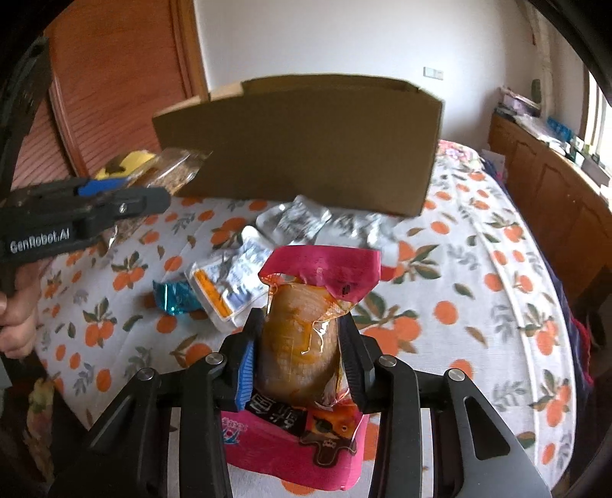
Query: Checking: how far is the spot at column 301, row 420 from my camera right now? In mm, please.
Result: 79 millimetres.
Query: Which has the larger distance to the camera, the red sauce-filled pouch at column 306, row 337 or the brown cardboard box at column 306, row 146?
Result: The brown cardboard box.
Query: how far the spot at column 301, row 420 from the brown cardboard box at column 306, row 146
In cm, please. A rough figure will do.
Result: 20 centimetres.
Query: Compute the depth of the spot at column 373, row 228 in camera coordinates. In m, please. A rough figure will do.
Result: 0.18 metres.
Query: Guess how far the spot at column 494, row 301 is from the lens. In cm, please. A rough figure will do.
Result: 14 centimetres.
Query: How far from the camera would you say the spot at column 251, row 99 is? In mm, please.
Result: 171 millimetres.
